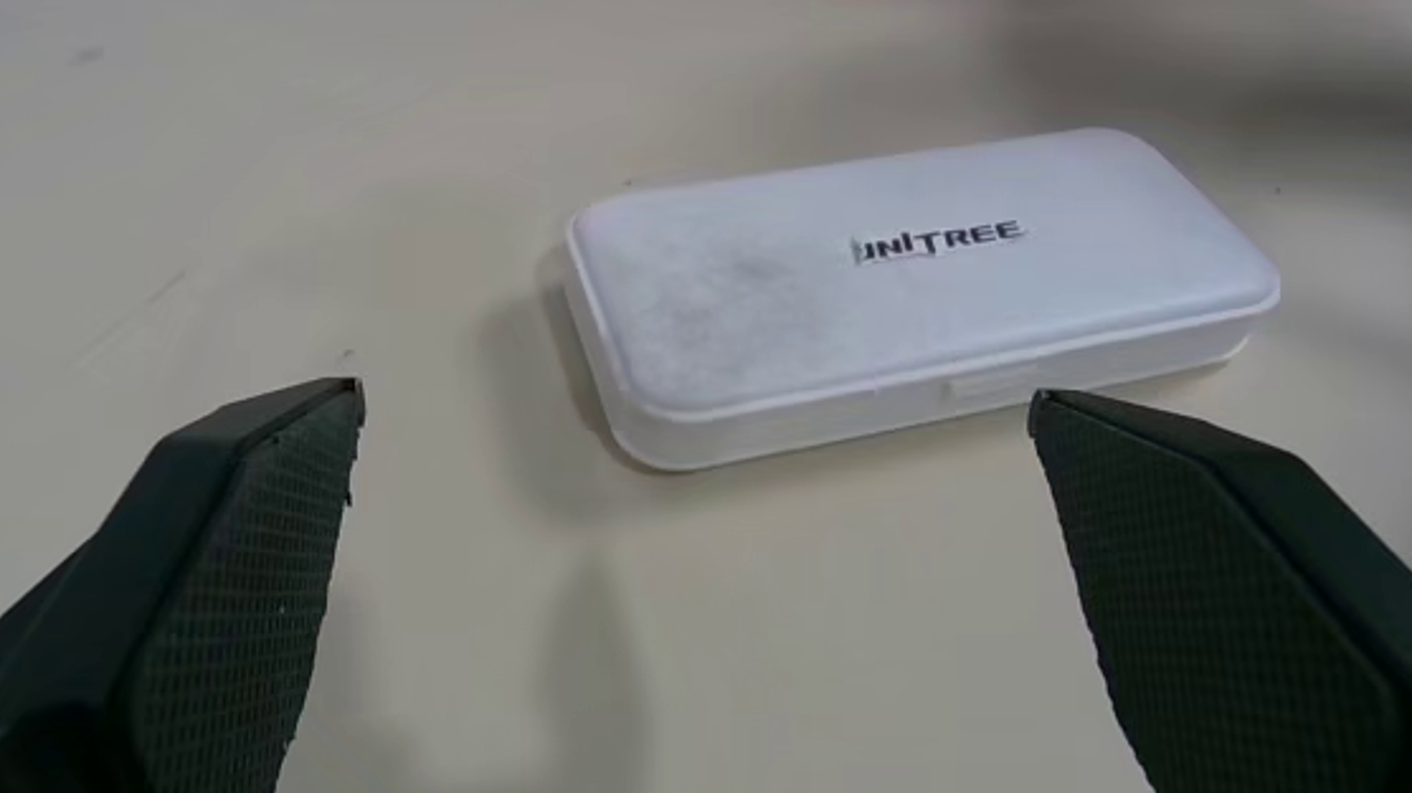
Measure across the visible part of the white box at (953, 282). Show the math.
Real span ≈ 15.3 cm
Edges: (584, 344), (1242, 234)
Span in pixels = √((1242 - 584)² + (344 - 234)²) = 667 px
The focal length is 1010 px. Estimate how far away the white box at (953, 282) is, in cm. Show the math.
Distance = focal length × real span / span in pixels = 1010 × 15.3 / 667 = 23.2 cm
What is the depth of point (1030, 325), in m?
0.205
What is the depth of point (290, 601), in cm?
8.2
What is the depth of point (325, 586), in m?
0.093
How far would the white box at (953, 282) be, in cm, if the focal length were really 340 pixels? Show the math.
Distance = focal length × real span / span in pixels = 340 × 15.3 / 667 = 7.8 cm
